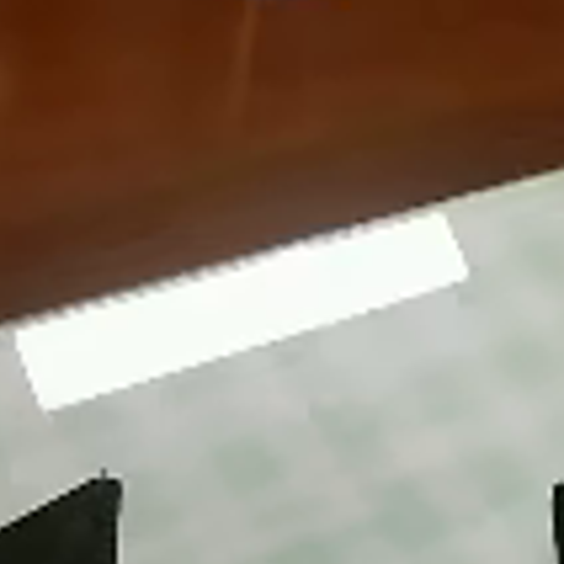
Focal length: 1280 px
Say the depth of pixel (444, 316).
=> 0.902 metres
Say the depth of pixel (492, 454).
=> 0.830 metres
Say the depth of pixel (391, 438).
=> 0.822 metres
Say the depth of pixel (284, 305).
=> 0.880 metres
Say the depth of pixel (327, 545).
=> 0.761 metres
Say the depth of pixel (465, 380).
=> 0.867 metres
